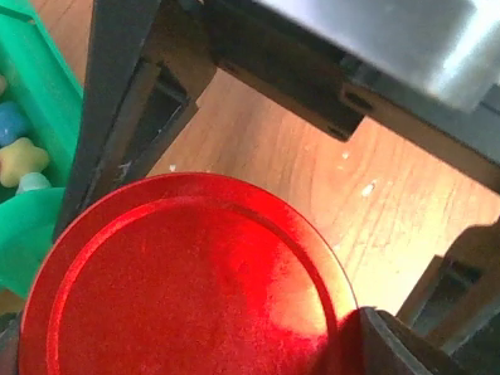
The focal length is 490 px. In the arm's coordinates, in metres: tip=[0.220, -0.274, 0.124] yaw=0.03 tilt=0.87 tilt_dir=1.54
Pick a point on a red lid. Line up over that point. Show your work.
Red lid: at (189, 336)
Going straight down, the gripper lands at: (195, 343)
Error right in the picture ≈ -0.002 m
Error up in the picture ≈ 0.001 m
Picture right, in the arm's axes = (cos(yaw), sin(yaw)) = (cos(0.03), sin(0.03)) = (1.000, 0.030)
Picture up, in the arm's axes = (-sin(yaw), cos(yaw)) = (-0.030, 1.000)
Move = error right × picture right + error up × picture up = -0.002 × (1.000, 0.030) + 0.001 × (-0.030, 1.000) = (-0.002, 0.001) m
Target = tip + move = (0.220, -0.274) + (-0.002, 0.001) = (0.218, -0.273) m
Length of the move = √((-0.002)² + 0.001²) = 0.002 m
Lined up already (within 0.02 m)? 0.002 < 0.02, so yes
